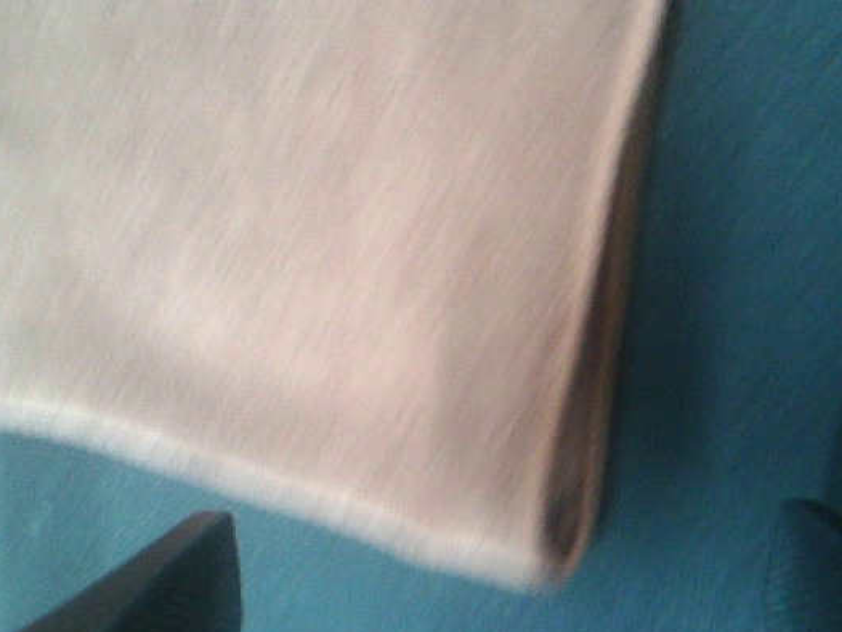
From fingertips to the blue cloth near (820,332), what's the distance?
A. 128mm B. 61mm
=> B
